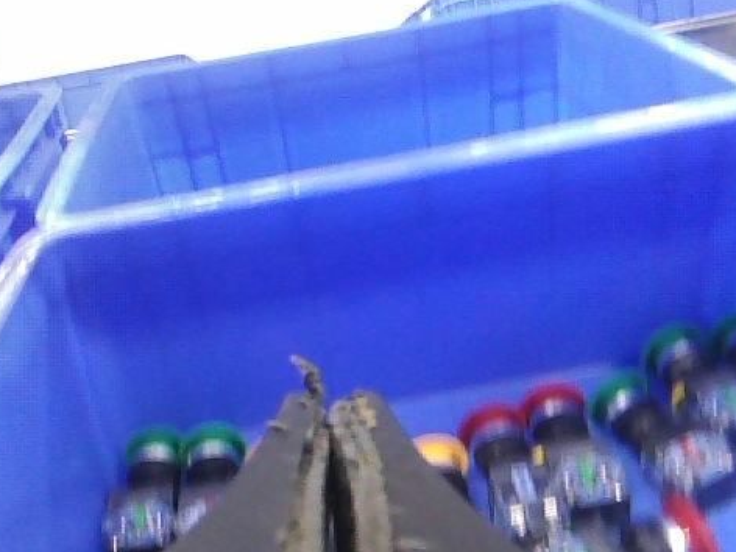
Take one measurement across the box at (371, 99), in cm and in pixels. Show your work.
Actual span ≈ 42.9 cm
Endpoints: (67, 149), (694, 47)
Span in pixels = sqrt((694 - 67)^2 + (149 - 47)^2) = 635 px
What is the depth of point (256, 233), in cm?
41.0
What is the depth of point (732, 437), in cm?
39.8
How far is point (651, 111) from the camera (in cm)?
54.5
